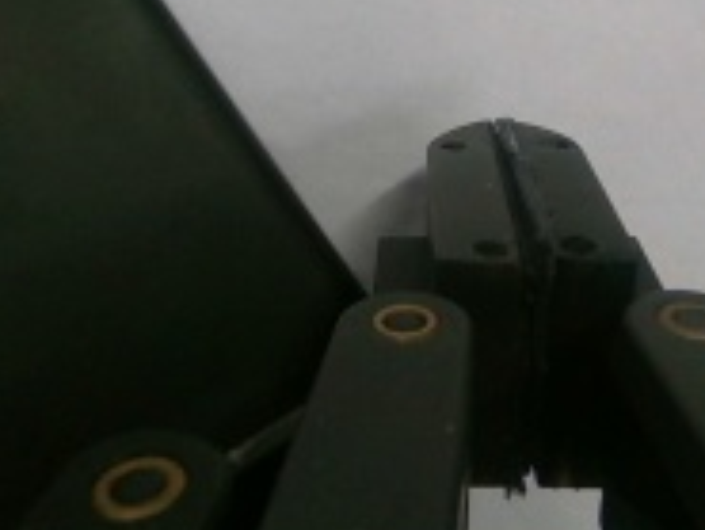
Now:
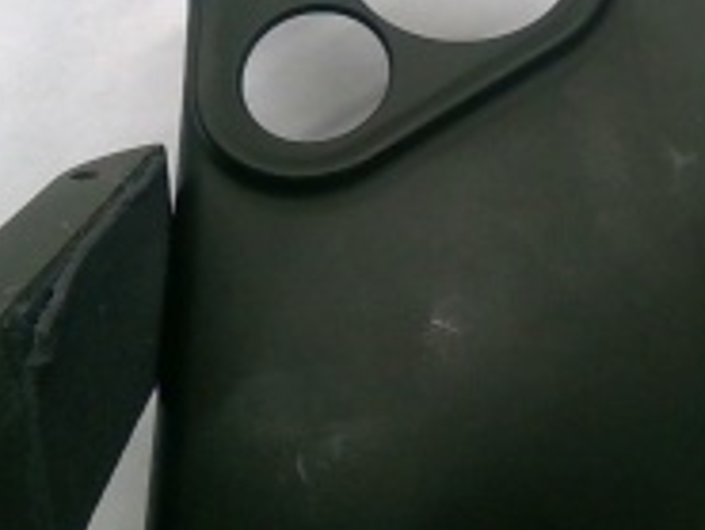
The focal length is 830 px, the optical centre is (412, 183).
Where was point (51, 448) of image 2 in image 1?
on the gripper
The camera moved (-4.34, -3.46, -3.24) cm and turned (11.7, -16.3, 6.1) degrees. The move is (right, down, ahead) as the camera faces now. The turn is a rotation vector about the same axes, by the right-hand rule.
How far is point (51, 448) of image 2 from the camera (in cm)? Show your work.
Same point in image 1: it moves with the camera, so can't triangulate
Depth ≈ 6.7 cm
